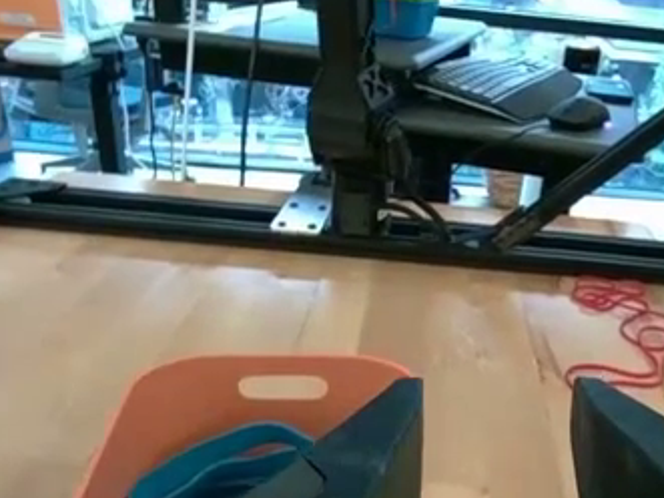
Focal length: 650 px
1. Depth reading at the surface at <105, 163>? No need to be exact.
2.28m
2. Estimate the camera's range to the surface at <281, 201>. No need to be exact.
0.75m
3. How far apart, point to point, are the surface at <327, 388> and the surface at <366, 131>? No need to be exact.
0.30m
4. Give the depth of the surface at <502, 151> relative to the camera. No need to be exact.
0.88m
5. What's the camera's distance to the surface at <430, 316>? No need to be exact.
0.55m
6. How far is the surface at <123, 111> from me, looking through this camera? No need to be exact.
2.27m
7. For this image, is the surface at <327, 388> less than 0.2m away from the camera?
no
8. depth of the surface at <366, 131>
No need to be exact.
0.59m
